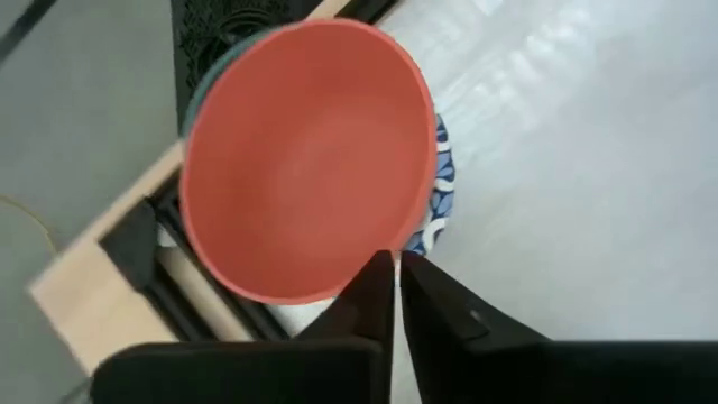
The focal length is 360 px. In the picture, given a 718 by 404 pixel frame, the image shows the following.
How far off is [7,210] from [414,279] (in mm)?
1765

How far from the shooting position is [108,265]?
30.6 cm

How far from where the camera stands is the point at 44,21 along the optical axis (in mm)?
1330

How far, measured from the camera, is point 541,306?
270 millimetres

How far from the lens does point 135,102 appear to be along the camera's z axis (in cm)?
124.5

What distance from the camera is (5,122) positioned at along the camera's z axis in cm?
132.4

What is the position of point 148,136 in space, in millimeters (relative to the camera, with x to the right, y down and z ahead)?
(-728, -241, 1228)

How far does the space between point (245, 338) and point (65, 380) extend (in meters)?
1.374

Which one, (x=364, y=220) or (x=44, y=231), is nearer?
(x=364, y=220)

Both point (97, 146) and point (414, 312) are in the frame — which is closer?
point (414, 312)

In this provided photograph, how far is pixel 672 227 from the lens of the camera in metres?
0.259

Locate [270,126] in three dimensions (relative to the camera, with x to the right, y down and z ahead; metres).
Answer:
(-0.053, -0.047, 0.211)

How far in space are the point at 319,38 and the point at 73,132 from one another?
1.495m

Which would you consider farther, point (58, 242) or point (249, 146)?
point (58, 242)

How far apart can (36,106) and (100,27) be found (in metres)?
0.370

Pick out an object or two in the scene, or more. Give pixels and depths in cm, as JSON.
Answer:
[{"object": "red bowl", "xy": [303, 157], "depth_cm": 22.1}]

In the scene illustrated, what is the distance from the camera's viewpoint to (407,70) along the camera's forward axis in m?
0.169

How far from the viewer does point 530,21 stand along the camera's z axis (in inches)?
11.17
